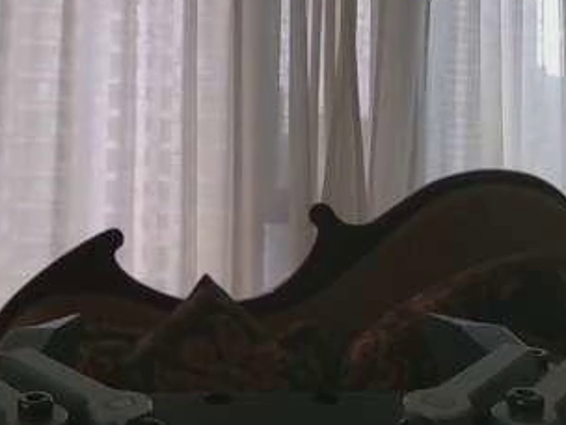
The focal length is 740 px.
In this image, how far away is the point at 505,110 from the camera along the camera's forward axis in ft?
8.991

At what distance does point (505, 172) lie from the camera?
208.2 cm

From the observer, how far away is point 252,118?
8.213 feet

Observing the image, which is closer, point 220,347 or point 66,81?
point 220,347

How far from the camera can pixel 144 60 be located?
2408 mm

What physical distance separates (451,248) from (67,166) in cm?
123.5

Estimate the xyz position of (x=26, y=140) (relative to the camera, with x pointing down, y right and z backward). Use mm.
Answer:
(-237, -843, -2324)

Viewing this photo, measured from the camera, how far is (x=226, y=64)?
97.47 inches

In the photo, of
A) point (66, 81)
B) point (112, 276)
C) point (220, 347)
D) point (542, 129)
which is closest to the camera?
point (220, 347)

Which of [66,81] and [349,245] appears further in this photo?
[66,81]

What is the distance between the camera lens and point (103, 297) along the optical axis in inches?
71.96

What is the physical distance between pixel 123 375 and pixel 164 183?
40.59 inches

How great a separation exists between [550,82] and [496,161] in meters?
0.367

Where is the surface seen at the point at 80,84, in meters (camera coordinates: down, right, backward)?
(-0.426, -0.674, -2.359)

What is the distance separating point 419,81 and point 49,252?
142.6cm

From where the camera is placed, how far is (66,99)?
235.0 cm

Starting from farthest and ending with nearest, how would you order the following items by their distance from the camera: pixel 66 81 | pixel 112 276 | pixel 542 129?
1. pixel 542 129
2. pixel 66 81
3. pixel 112 276

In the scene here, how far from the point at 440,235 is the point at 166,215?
92.7cm

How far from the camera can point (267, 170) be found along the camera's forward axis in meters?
2.523

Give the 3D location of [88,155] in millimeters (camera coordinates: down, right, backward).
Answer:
(-191, -649, -2375)

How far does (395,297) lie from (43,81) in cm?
131.9

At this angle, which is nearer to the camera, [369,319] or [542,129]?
[369,319]

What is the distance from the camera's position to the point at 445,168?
2665 millimetres
